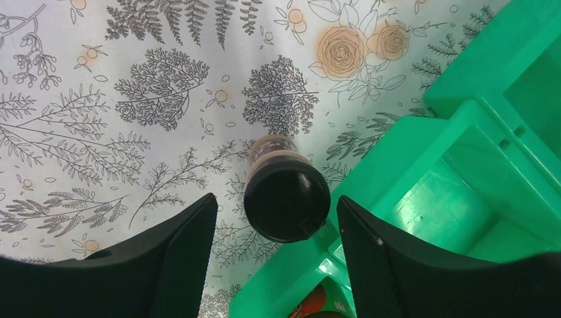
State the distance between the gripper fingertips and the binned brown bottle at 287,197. 2.1 cm
